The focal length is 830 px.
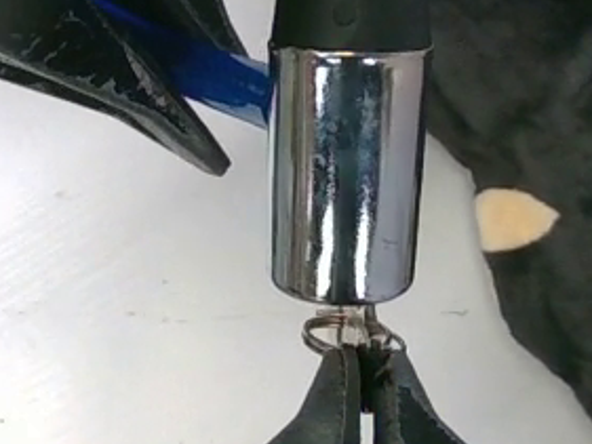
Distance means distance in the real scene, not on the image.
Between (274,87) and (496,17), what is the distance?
27.2 cm

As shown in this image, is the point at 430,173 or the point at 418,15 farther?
the point at 430,173

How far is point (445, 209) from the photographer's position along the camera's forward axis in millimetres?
485

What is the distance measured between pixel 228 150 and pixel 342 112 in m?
0.343

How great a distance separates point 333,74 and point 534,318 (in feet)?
1.136

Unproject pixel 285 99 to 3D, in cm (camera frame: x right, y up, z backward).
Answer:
(-0.1, 1.8, -12.3)

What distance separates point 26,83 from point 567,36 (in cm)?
24.4

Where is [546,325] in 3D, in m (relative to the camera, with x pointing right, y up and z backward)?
(0.134, -0.055, -0.425)

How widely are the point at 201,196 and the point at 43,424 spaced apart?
0.483 ft

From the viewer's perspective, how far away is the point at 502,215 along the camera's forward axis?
439 mm

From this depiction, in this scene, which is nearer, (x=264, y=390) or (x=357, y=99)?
(x=357, y=99)

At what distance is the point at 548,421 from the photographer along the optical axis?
505 mm

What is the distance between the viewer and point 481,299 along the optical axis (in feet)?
1.615

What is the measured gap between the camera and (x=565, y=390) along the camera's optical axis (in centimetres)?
50.6

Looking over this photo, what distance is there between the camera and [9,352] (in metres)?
0.441

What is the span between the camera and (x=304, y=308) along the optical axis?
0.470m

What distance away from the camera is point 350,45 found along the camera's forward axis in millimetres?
115

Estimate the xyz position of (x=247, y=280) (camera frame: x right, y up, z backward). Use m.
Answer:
(-0.026, -0.033, -0.464)

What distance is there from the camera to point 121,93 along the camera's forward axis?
16.4 centimetres

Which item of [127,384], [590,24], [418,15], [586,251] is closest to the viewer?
[418,15]

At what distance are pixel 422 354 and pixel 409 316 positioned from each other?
0.081ft

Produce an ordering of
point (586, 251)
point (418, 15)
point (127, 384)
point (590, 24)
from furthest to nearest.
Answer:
point (127, 384)
point (586, 251)
point (590, 24)
point (418, 15)

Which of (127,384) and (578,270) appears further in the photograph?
(127,384)
